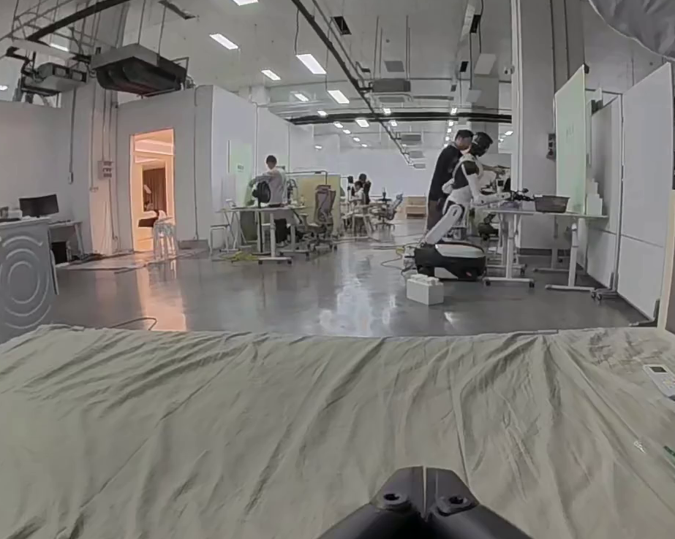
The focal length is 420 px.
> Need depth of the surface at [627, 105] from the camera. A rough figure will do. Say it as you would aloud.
two hundred fifty-eight centimetres
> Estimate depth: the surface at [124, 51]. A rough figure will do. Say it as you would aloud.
five hundred sixty-nine centimetres
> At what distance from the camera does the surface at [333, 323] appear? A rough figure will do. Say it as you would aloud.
two hundred ninety-two centimetres
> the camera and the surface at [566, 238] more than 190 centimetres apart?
yes
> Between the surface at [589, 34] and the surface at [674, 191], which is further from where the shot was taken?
the surface at [589, 34]
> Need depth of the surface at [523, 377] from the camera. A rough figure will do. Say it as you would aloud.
seventy-one centimetres
